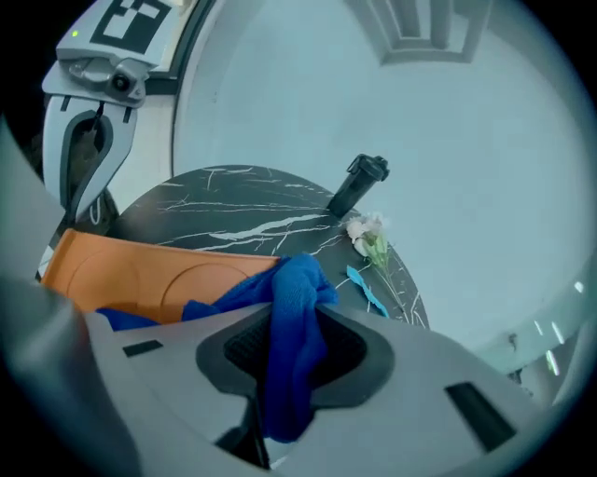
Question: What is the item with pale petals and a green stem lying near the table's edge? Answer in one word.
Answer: Flower

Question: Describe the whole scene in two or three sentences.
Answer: A gripper holds a blue cloth beside an orange tray-like object at a round dark table with white veins. A black bottle-like container, a pale flower and a small light blue item are on the table. Another robot arm with a black-and-white marker is at the upper left, and the floor behind is pale.

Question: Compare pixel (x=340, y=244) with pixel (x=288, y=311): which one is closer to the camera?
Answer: pixel (x=288, y=311)

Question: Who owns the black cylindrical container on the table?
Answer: Can't tell from the photo.

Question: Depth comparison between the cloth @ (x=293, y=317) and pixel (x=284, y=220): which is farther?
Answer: pixel (x=284, y=220)

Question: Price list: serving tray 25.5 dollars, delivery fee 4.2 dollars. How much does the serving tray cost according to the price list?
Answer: The serving tray costs 25.5 dollars.

